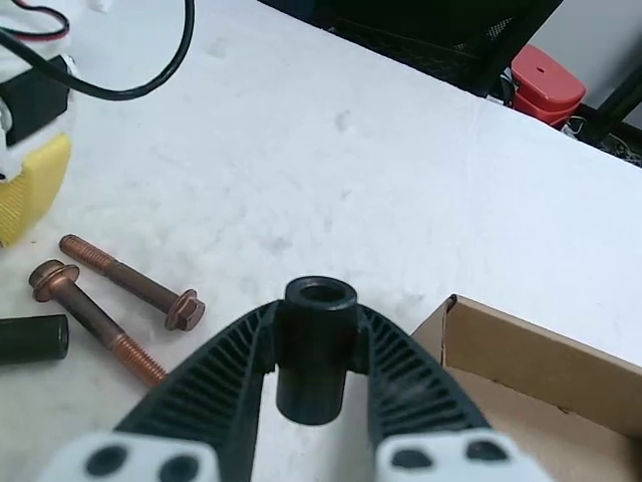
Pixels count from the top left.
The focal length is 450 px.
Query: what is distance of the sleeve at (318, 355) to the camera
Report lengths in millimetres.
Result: Depth: 120 mm.
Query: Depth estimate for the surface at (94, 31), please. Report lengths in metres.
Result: Its depth is about 0.339 m.
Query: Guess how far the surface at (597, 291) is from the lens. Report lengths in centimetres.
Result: The camera is 33.7 cm from the surface at (597, 291).
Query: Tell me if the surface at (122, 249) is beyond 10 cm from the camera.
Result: Yes
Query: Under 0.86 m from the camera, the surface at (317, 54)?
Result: Yes
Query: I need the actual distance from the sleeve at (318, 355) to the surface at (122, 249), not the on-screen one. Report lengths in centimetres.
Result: Around 15.5 cm, point to point.
